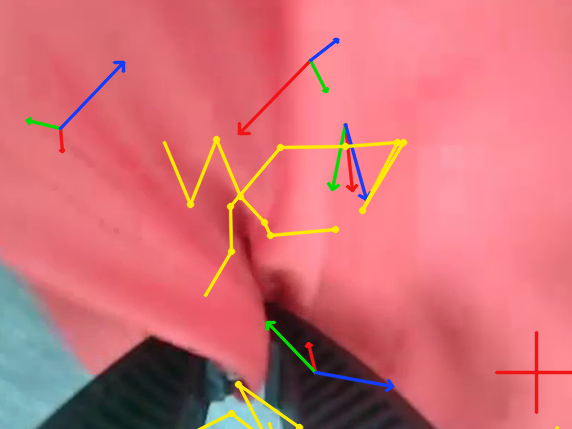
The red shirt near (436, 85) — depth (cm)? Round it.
11 centimetres.

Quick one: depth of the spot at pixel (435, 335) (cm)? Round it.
14 centimetres.

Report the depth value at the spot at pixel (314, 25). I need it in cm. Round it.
10 centimetres.

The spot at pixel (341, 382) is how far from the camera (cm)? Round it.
11 centimetres.

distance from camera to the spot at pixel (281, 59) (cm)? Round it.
11 centimetres.

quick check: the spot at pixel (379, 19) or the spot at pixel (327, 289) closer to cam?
The spot at pixel (379, 19).

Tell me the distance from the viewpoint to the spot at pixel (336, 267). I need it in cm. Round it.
13 centimetres.

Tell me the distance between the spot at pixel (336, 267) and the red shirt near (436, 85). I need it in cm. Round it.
4 centimetres.

